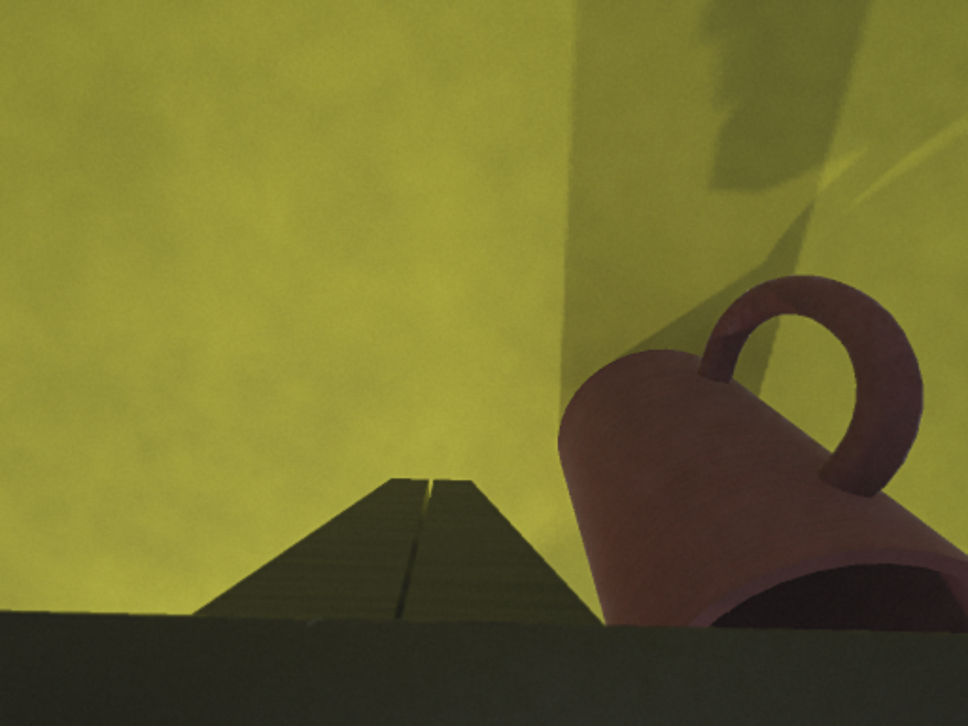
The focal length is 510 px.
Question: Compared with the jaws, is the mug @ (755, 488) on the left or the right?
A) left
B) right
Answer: B

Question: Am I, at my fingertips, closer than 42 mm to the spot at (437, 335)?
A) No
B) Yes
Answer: A

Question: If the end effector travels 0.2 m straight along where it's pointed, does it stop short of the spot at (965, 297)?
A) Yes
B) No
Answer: B

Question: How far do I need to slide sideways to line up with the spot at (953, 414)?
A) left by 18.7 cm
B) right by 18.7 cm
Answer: B

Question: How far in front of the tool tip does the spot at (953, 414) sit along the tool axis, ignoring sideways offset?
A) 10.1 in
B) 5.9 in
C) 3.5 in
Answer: C

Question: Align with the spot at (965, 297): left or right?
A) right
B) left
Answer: A

